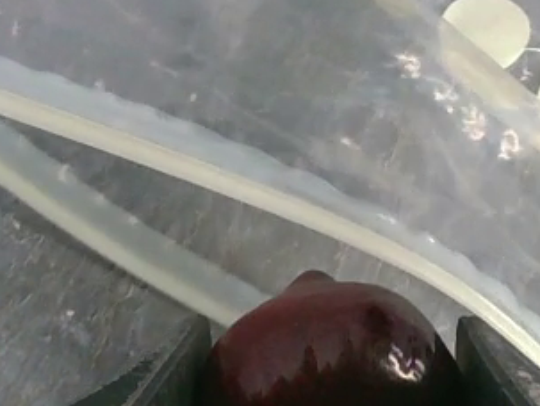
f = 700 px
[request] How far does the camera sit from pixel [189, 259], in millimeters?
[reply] 197 mm
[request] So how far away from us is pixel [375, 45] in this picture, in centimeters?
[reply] 21.6 cm
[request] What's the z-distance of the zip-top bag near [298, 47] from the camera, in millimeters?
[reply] 213 mm
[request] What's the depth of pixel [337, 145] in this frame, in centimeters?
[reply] 21.0 cm
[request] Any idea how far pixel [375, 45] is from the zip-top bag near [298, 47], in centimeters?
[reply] 2.4 cm
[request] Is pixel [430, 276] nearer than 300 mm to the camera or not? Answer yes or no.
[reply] yes
